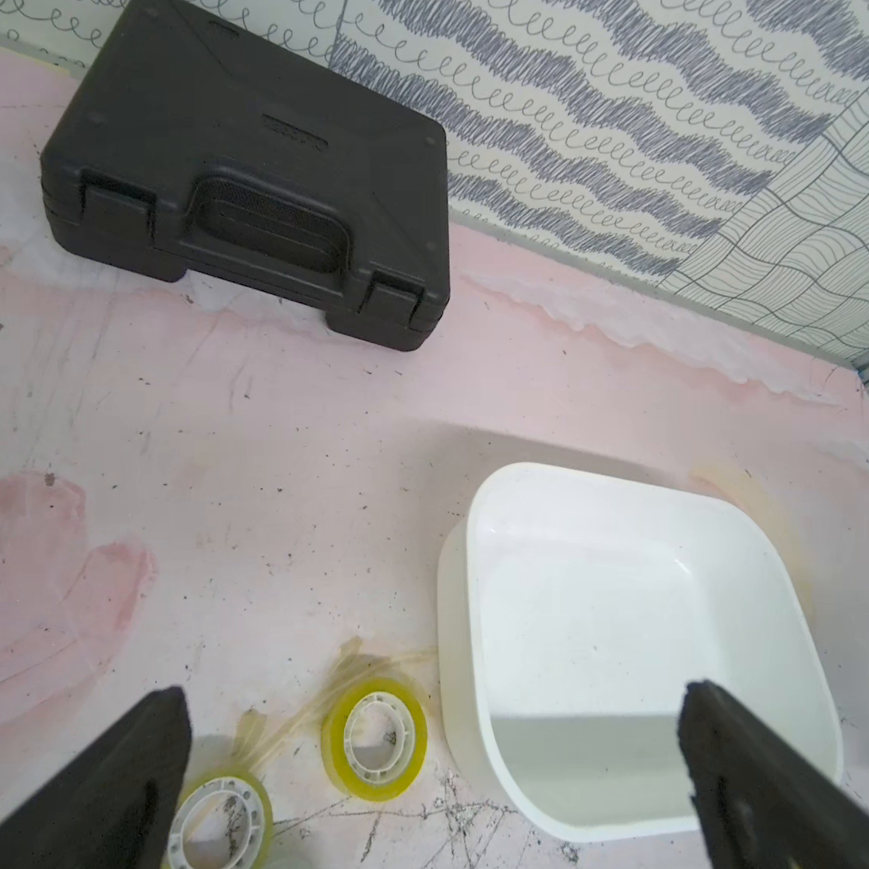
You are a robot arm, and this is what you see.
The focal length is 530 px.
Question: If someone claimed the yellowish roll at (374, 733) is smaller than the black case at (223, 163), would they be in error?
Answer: no

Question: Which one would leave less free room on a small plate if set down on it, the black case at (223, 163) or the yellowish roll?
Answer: the black case

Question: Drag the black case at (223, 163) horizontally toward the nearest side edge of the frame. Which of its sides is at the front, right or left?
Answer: left

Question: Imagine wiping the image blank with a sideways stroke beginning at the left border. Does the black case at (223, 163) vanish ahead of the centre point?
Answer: yes

